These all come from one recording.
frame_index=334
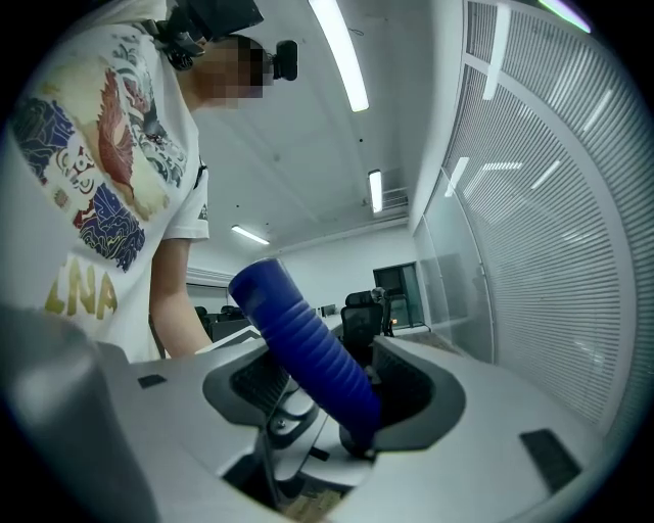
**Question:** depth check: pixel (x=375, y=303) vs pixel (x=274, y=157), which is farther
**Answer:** Pixel (x=274, y=157).

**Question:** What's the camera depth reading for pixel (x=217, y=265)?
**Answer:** Approx. 400 cm.

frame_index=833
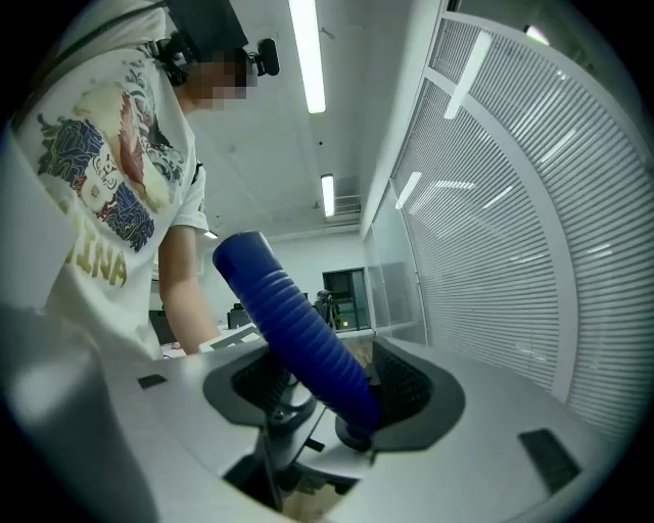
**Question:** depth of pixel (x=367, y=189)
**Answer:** Approx. 283 cm.

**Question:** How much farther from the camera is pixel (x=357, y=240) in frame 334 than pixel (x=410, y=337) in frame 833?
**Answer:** 263 cm.

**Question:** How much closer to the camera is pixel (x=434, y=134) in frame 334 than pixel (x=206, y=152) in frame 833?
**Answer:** 64 cm.

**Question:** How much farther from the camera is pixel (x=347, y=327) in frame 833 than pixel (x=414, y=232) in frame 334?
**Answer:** 73 cm.

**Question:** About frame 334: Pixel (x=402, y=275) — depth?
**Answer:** Approx. 403 cm.

